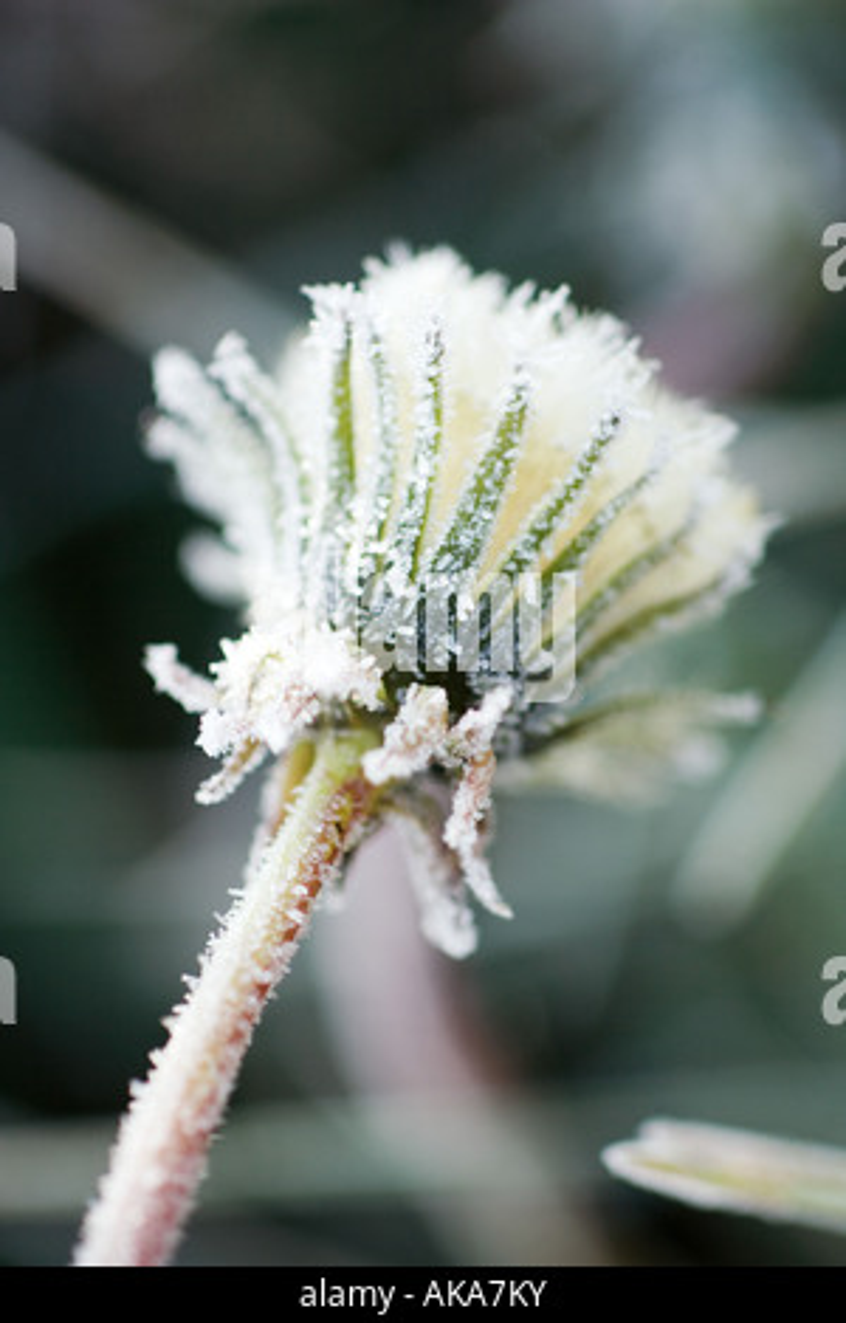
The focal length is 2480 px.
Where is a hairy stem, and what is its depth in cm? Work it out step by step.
Location: (224, 1019)
Opposite edges: (105, 1262), (359, 732)
Size in pixels = sqrt((359 - 105)^2 + (1262 - 732)^2) = 588 px
Physical size: about 2.2 cm
Depth = focal length * physical size / size in pixels = 2480 * 2.2 / 588 = 9.3 cm
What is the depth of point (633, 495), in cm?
9.9
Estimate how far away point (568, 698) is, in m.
0.103
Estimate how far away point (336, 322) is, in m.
0.099
